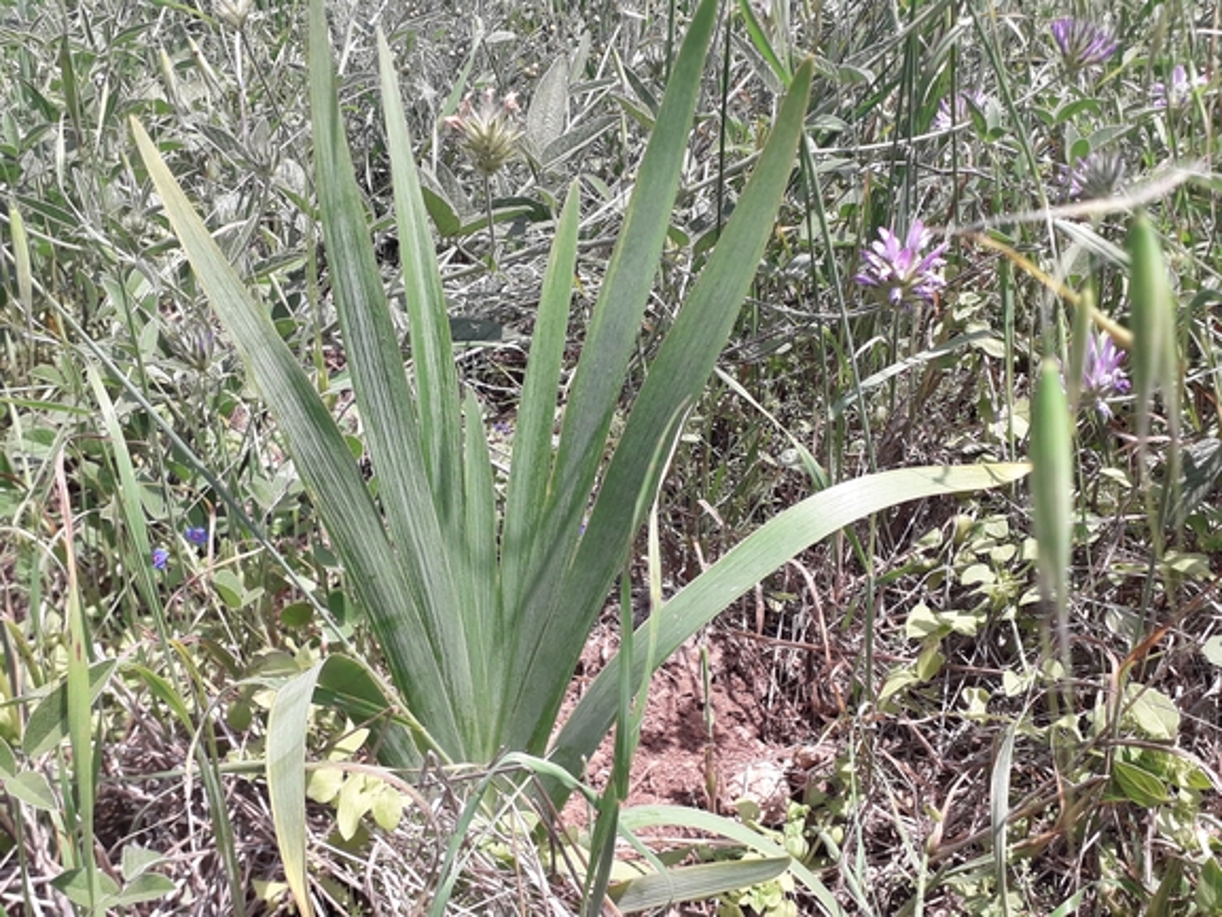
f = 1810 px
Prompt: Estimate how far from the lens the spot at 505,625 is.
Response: Approximately 61.3 cm.

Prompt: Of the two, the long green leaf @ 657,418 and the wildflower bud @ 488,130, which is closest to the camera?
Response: The long green leaf.

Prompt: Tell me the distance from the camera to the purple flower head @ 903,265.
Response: Approximately 70.3 cm.

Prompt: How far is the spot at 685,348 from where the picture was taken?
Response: Approximately 59.4 cm.

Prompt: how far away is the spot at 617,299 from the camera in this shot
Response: Approximately 60.1 cm.

